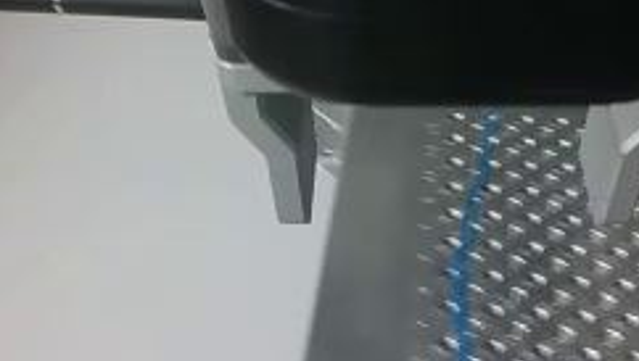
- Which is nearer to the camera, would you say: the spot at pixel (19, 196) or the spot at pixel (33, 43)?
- the spot at pixel (19, 196)
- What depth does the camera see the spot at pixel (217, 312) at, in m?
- 1.25 m
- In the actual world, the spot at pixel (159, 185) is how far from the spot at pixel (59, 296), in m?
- 0.26 m
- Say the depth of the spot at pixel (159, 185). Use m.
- 1.45 m
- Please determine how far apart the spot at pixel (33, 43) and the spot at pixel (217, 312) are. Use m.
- 0.88 m
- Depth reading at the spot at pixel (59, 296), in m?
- 1.29 m
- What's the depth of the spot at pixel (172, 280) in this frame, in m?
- 1.29 m
